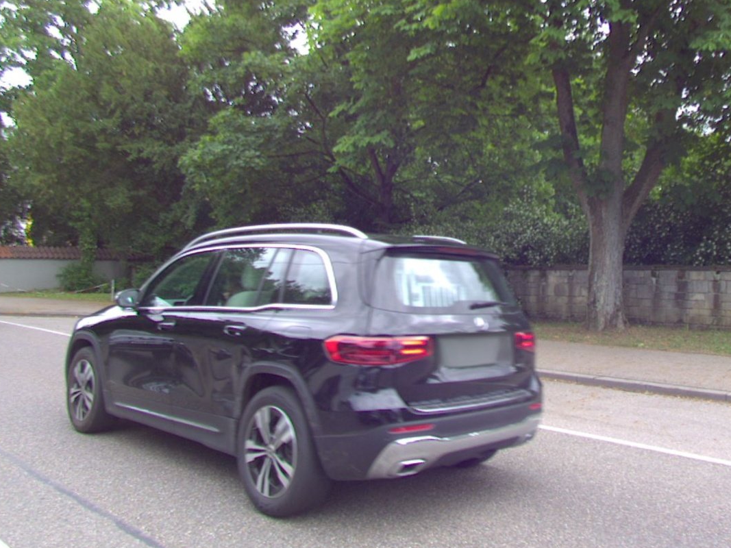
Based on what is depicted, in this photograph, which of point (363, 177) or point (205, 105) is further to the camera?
point (205, 105)

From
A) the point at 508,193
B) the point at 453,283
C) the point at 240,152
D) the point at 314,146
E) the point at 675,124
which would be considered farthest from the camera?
the point at 508,193

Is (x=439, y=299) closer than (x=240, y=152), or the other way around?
(x=439, y=299)

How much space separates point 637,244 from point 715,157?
2.75 meters

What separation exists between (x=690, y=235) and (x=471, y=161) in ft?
31.3

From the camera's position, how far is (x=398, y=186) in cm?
2349

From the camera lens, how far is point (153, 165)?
971 inches

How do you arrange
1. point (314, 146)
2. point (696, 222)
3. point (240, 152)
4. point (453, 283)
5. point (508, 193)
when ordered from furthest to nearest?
point (508, 193), point (314, 146), point (240, 152), point (696, 222), point (453, 283)

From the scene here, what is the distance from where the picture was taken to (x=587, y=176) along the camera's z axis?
12955mm

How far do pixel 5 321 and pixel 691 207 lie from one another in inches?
649

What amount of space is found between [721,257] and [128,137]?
19344 millimetres

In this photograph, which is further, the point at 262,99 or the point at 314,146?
the point at 262,99

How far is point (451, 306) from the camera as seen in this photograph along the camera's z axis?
3.61 meters

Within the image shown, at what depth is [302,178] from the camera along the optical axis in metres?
20.5

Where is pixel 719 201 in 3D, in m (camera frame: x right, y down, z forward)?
(7.44, -1.48, 13.45)

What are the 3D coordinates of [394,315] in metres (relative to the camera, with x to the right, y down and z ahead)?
(0.21, 0.27, 4.69)

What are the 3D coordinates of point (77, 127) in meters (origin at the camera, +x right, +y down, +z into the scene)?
(-9.14, -4.62, 23.33)

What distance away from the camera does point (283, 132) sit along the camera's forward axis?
55.5ft

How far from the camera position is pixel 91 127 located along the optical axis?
22.3 m

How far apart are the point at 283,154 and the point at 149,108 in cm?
549

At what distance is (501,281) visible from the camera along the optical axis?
3138mm

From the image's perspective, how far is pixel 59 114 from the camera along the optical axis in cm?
2258

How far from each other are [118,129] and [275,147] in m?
8.56
